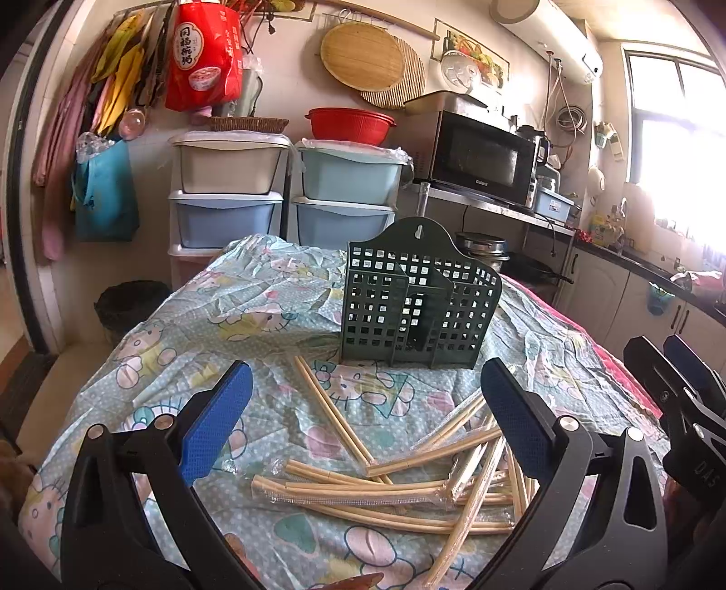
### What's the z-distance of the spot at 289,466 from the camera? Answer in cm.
16.1 cm.

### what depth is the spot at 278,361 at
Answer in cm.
28.1 cm.

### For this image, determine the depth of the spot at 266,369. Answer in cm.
26.5 cm.

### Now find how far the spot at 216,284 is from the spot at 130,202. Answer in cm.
73.9 cm.

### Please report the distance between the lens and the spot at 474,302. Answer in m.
0.293 m.

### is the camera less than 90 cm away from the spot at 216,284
Yes.

